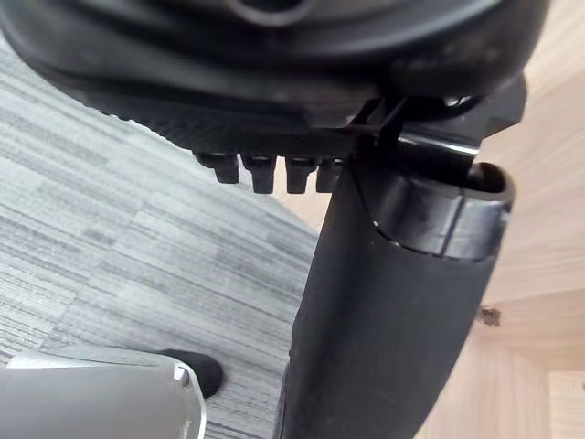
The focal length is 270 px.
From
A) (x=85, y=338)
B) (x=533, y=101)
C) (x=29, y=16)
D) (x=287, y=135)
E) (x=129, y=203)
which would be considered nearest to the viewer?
(x=29, y=16)

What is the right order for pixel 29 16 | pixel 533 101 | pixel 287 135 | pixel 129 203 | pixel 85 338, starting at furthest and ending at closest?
pixel 129 203 → pixel 85 338 → pixel 533 101 → pixel 287 135 → pixel 29 16

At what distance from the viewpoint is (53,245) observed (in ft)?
1.448

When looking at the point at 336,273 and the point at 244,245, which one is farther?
the point at 244,245

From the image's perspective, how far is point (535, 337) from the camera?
49.5 cm

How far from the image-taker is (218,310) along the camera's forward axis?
19.51 inches

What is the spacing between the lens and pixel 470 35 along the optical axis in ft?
0.115

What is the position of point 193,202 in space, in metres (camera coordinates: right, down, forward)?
(-0.220, -0.064, 0.549)

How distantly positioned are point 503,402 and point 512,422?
0.042m

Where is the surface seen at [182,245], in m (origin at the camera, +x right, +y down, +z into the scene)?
(-0.226, 0.021, 0.513)

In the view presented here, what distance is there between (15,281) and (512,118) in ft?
1.971

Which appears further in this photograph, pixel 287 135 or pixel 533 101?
pixel 533 101

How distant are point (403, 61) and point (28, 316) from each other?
57.2cm

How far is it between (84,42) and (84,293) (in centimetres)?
52.3

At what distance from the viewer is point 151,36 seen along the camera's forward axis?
35mm

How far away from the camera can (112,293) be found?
1.469ft

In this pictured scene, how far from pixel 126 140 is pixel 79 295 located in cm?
30.7

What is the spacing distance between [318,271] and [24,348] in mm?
546

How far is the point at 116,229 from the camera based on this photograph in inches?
18.99

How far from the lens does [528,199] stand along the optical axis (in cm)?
30.5

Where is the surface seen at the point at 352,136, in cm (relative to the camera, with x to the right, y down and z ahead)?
(1.4, -2.8, 7.9)

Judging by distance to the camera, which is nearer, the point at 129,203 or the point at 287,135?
the point at 287,135

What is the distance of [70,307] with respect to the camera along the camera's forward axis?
0.422m
